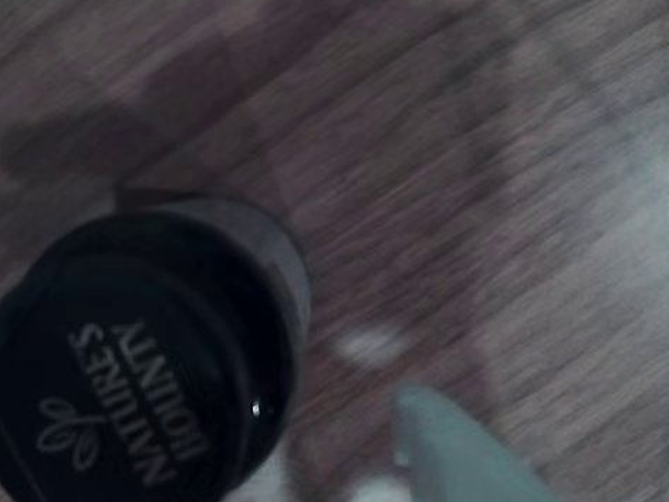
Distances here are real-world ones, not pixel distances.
Going straight from the spot at pixel (375, 434) to the spot at pixel (402, 491) covers 2.2 cm.
Along the camera's viewing axis, the spot at pixel (402, 491) is 18.3 cm out.
The estimated distance from the spot at pixel (40, 226) to the spot at pixel (323, 373) is 8.9 cm.
The spot at pixel (281, 475) has a depth from the camera of 18.0 cm.
